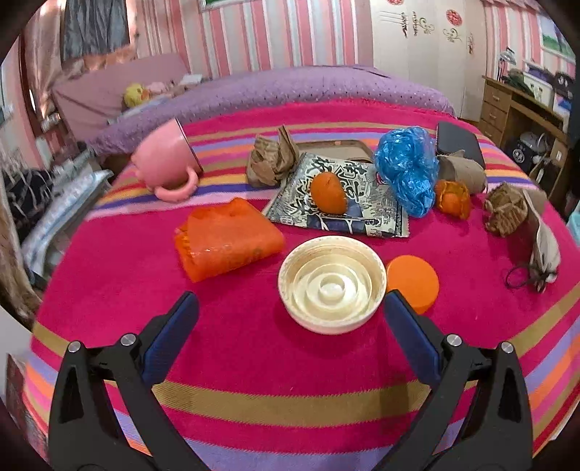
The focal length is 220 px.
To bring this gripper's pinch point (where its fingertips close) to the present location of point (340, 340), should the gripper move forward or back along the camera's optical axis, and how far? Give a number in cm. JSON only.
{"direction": "back", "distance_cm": 1.9}

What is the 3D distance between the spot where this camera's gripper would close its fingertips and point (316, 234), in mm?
56

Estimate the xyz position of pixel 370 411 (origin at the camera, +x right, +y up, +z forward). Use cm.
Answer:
(4.1, -9.1, 8.0)

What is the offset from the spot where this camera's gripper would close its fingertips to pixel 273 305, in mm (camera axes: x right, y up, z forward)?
(-9, -11, 0)

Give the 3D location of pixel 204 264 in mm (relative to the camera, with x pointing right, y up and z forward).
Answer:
(-53, -21, 131)

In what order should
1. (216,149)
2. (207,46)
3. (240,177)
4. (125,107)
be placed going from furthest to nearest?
(207,46) → (125,107) → (216,149) → (240,177)

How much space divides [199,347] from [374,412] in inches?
4.10

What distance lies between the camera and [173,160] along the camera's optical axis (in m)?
0.212

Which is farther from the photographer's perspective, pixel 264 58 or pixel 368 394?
pixel 264 58

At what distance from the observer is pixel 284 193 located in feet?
0.657

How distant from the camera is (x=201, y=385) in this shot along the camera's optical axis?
9.6cm

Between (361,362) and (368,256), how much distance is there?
62mm

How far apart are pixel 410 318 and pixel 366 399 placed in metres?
0.051

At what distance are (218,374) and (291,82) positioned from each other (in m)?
1.144

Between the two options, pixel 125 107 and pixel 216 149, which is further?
pixel 125 107

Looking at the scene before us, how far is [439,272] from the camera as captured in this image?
5.20 inches

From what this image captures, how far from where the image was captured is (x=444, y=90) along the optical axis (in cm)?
170.2

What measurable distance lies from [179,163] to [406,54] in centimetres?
253.0

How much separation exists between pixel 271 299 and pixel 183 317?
0.187 feet

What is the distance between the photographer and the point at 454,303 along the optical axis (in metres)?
0.114

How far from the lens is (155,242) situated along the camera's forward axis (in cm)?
17.8

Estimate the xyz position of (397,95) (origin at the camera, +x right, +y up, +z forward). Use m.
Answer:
(0.476, 0.599, 0.780)

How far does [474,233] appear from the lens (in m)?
0.151

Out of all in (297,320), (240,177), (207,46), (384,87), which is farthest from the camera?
(207,46)

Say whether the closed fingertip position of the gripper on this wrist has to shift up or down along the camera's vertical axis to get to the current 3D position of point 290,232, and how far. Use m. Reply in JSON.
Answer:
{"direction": "up", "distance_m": 0.034}

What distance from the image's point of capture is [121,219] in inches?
8.30
